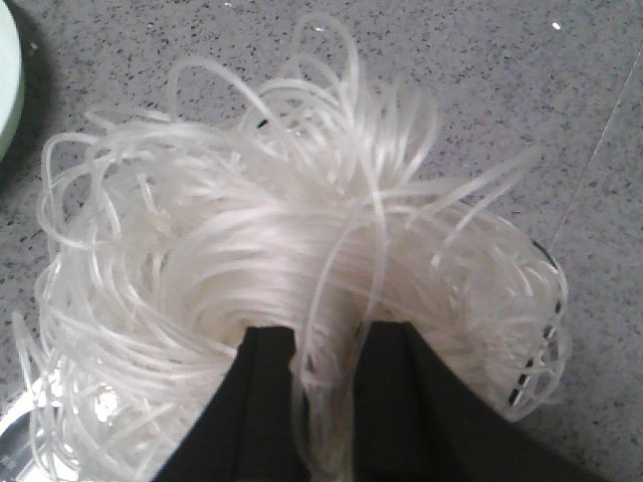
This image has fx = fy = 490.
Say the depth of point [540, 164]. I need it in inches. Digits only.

10.0

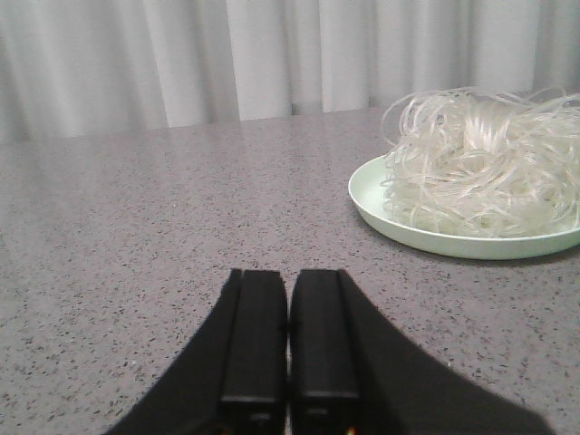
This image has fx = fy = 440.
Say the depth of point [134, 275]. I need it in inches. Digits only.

12.0

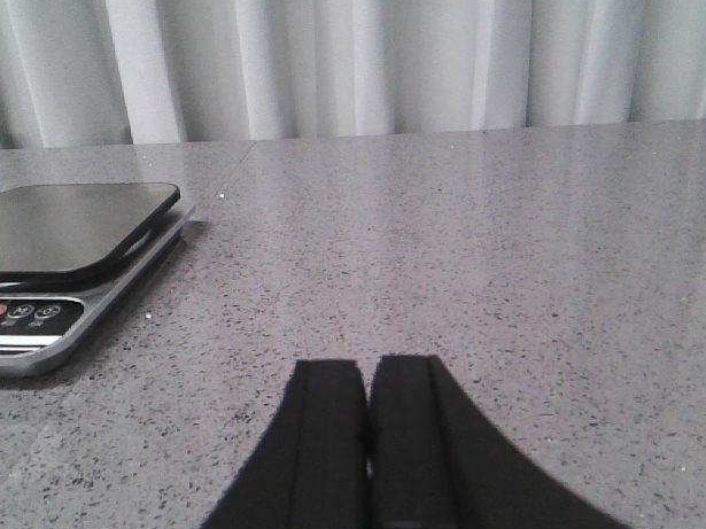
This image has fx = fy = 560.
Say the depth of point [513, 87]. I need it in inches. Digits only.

26.6

